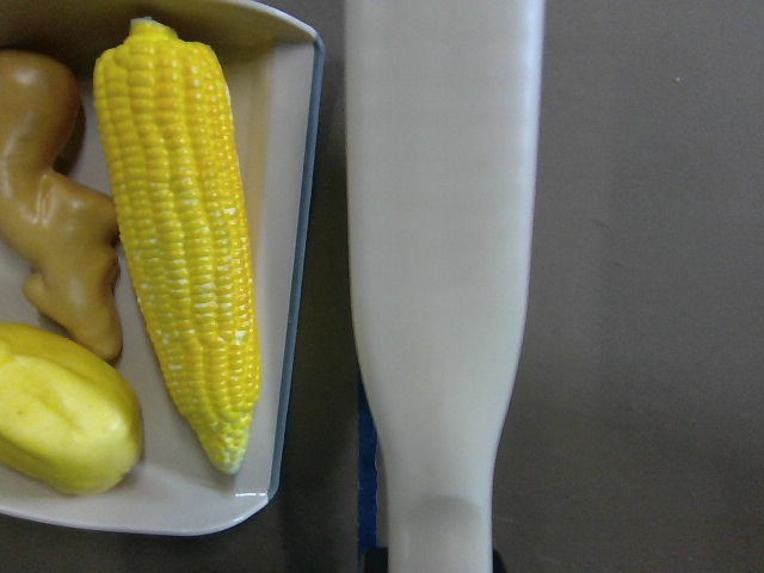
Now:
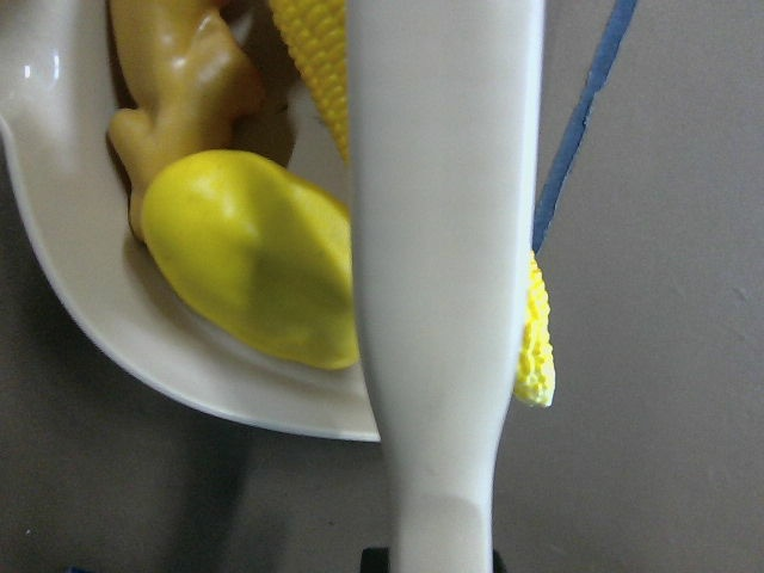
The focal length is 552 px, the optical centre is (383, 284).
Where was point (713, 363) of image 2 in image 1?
[595, 300]
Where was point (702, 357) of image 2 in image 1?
[581, 297]
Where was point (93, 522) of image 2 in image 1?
out of view
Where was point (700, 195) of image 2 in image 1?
hidden
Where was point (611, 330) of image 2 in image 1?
hidden
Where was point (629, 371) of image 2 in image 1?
hidden
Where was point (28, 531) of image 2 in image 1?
out of view
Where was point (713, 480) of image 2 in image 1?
[641, 413]
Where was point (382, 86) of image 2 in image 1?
moved
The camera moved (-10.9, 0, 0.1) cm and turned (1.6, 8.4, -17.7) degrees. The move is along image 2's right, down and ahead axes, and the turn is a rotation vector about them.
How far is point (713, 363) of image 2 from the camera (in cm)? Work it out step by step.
In image 1: (595, 300)
Lens distortion: small
Without the rotation = (595, 300) rotated by (-1.6, -8.4, 17.7) degrees = (492, 363)
Parallax in x = 492 − 713 = -221 px
Pixels from centre = 492 − 383 = 109 px
Depth = (focal length × move right − pixels from centre × move ahead) / parallax = (552 × (-10.9) − 109 × 0.1) / (-221) = (-6016.8 − 10.9) / (-221) = -6027.7 / (-221) = 27.3 cm
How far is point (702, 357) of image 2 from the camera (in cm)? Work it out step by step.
In image 1: (581, 297)
Lens distortion: small
Without the rotation = (581, 297) rotated by (-1.6, -8.4, 17.7) degrees = (480, 357)
Parallax in x = 480 − 702 = -222 px
Pixels from centre = 480 − 383 = 97 px
Depth = (focal length × move right − pixels from centre × move ahead) / parallax = (552 × (-10.9) − 97 × 0.1) / (-222) = (-6016.8 − 9.7) / (-222) = -6026.5 / (-222) = 27.1 cm
